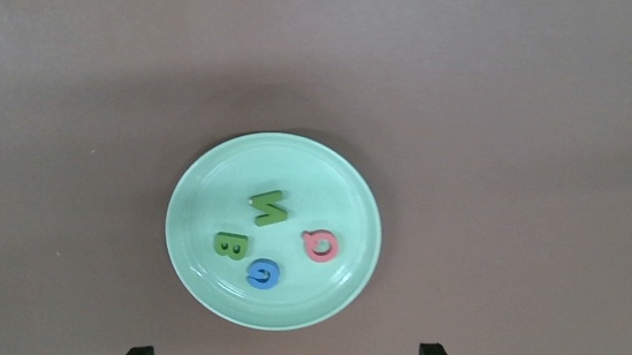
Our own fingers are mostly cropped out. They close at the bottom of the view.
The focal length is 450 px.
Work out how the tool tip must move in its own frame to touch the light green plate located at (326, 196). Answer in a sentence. It's 2.2 cm to the right, 2.3 cm up and 26.2 cm forward.
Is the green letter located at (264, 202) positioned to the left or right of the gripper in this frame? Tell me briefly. Going by the photo, left.
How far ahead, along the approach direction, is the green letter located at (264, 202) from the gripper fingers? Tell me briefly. Approximately 26.0 cm.
